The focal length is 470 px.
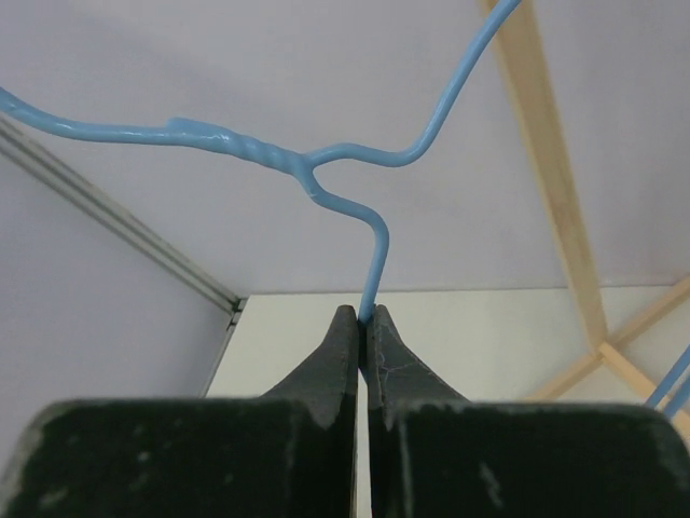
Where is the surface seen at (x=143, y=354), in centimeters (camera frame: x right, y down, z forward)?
(-35.3, 16.8, 83.7)

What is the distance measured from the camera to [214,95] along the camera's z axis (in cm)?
50.6

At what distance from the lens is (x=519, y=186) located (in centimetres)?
48.0

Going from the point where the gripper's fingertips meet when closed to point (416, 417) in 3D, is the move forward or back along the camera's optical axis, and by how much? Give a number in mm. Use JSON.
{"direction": "back", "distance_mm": 115}

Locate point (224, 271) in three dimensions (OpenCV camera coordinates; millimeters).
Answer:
(-223, 23, 883)

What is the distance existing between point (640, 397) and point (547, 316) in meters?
0.143

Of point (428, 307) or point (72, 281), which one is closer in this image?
point (428, 307)

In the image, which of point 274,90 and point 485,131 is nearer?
point 485,131

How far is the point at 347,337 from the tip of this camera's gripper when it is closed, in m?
0.038

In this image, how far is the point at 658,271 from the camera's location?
20.54 inches

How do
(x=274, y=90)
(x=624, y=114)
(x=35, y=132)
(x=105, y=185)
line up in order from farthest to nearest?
(x=105, y=185), (x=35, y=132), (x=274, y=90), (x=624, y=114)

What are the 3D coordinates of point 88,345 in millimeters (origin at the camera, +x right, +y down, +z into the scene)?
(-407, 139, 761)

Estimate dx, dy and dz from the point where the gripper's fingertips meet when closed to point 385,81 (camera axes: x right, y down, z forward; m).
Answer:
(0.031, -0.179, 0.275)

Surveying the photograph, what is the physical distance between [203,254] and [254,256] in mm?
113

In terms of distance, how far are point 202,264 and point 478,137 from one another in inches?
23.86

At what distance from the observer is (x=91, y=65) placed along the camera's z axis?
52.3 centimetres

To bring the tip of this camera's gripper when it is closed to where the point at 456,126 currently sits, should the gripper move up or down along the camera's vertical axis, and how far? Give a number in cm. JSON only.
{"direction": "up", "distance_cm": 14.4}

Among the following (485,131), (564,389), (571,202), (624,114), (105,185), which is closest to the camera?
(571,202)

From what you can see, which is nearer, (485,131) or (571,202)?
(571,202)

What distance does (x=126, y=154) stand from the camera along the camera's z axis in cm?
65.1

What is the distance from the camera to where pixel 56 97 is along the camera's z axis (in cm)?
59.0

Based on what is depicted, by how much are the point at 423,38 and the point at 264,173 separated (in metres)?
0.279

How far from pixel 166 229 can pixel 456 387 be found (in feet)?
1.763

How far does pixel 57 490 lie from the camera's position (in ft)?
0.104

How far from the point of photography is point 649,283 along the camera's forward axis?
54.2 cm

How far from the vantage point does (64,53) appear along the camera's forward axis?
52.1 centimetres

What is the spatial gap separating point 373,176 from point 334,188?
60 mm
